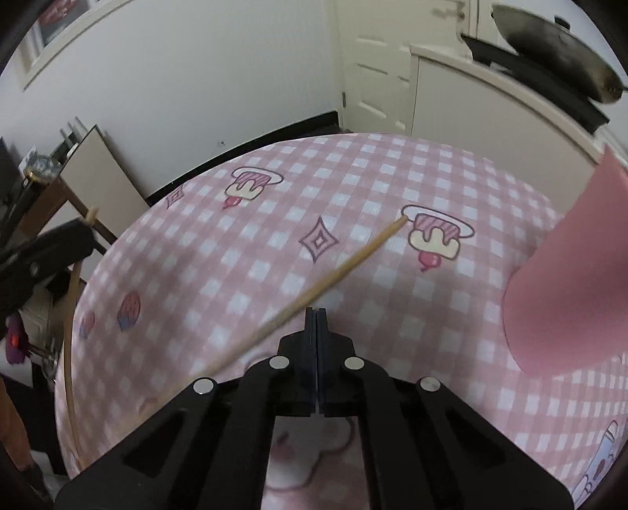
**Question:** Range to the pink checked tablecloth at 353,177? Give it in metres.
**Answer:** The pink checked tablecloth at 353,177 sits about 0.184 m away.

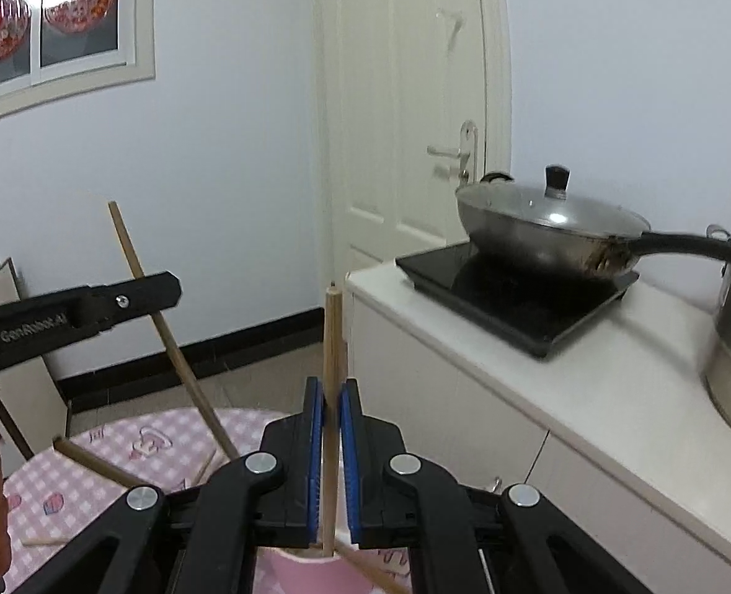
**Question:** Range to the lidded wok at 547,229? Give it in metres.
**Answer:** The lidded wok at 547,229 sits about 0.419 m away.

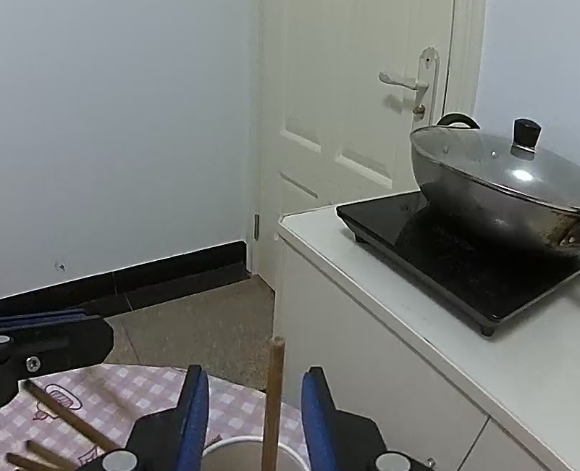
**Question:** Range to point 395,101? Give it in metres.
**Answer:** Point 395,101 sits about 1.058 m away.

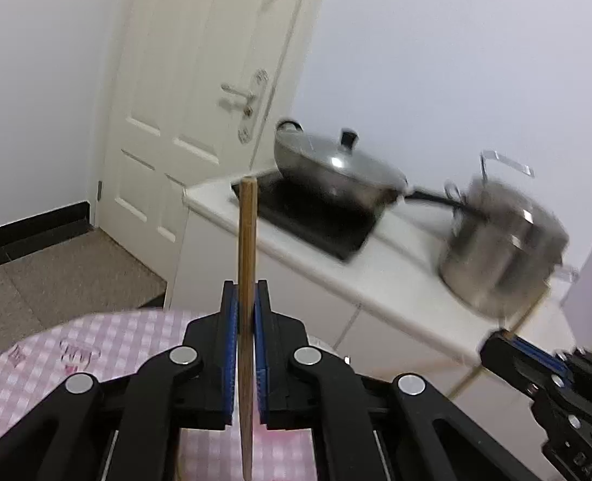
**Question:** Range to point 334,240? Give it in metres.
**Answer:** Point 334,240 sits about 0.599 m away.

